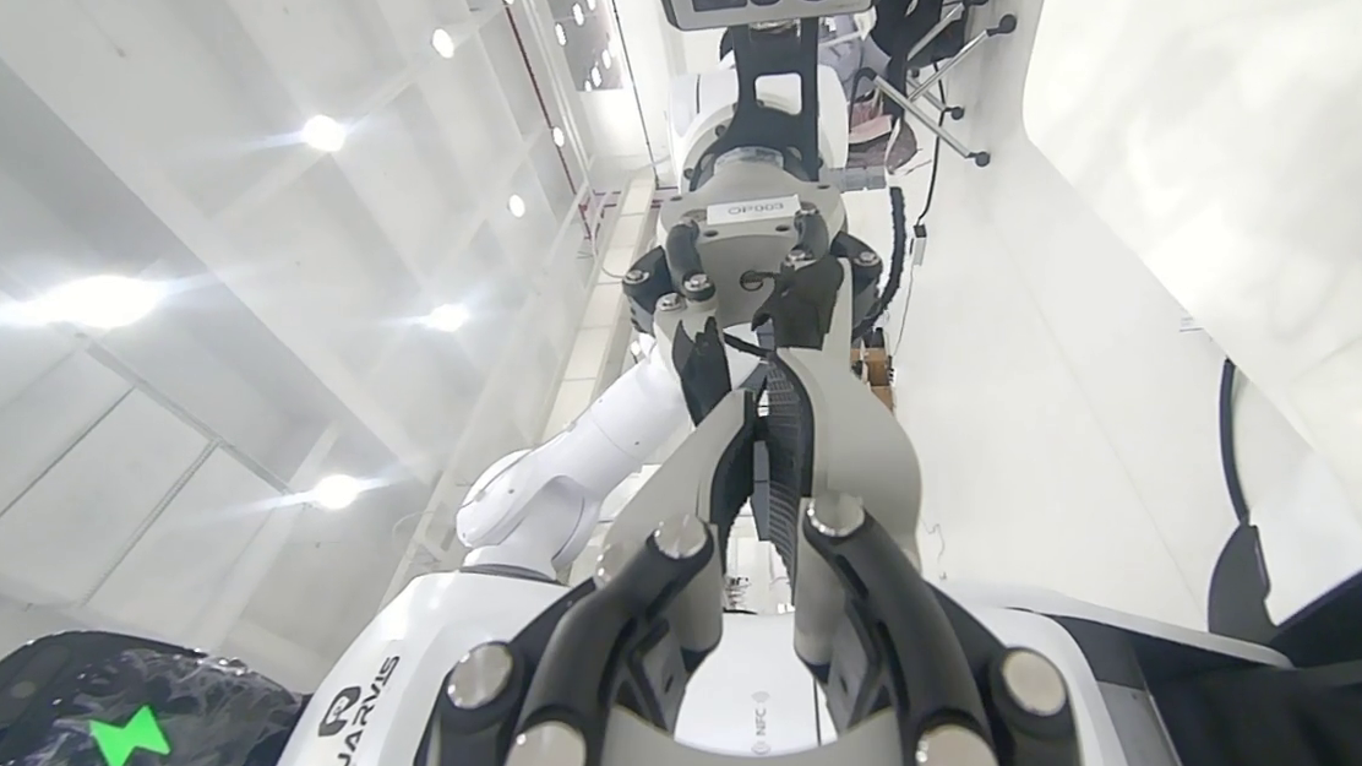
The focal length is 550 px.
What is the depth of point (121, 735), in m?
0.42
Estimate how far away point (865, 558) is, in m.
0.08
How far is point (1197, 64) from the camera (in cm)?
33.9
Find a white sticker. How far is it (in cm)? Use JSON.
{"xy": [747, 210], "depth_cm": 20.2}
